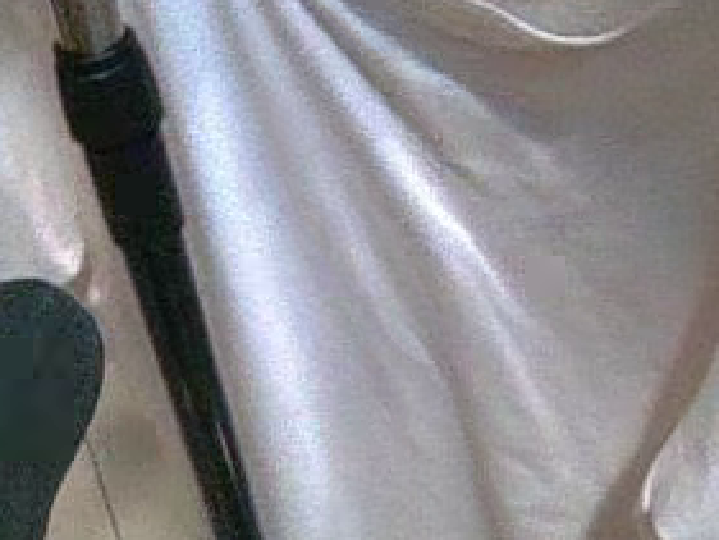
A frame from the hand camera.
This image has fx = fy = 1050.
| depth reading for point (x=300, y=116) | 39.7 centimeters |
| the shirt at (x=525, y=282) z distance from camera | 44.1 centimeters |
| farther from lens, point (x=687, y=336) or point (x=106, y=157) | Point (x=687, y=336) |
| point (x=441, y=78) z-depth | 39.7 centimeters |
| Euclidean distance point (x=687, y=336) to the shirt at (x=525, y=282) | 7.1 centimeters |
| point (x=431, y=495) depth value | 50.0 centimeters |
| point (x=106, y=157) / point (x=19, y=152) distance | 9.0 centimeters |
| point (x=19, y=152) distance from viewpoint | 40.7 centimeters |
